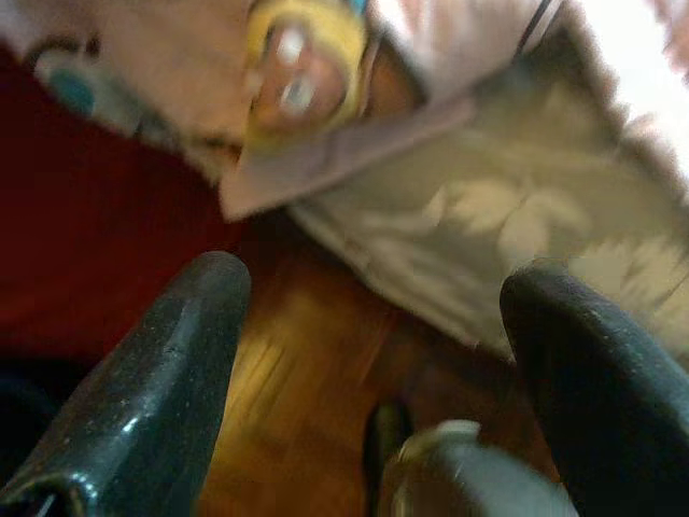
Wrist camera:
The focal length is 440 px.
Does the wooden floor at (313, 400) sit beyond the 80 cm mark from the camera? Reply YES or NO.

NO

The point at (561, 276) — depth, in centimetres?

That's 9 cm.

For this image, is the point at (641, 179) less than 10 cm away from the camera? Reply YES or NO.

NO

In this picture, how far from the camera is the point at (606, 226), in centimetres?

Maybe 26 cm.

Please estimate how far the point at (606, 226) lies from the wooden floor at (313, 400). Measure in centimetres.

About 50 cm apart.

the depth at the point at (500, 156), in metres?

Roughly 0.26 m from the viewpoint.

